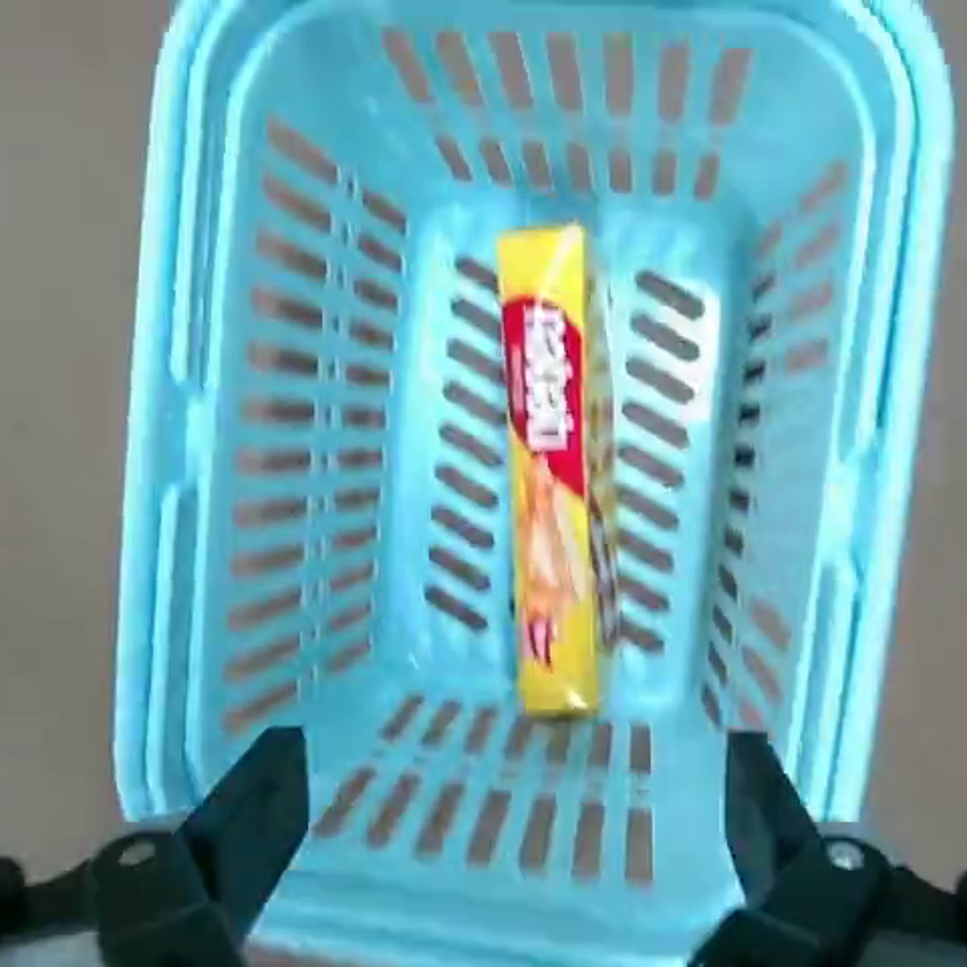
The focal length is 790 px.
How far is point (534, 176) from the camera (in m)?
0.367
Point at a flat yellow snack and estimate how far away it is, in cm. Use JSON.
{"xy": [548, 494], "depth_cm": 31.2}
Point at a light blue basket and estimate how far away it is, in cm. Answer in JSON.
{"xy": [216, 403], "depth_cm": 25.6}
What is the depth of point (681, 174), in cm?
34.6
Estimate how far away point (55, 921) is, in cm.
9.4
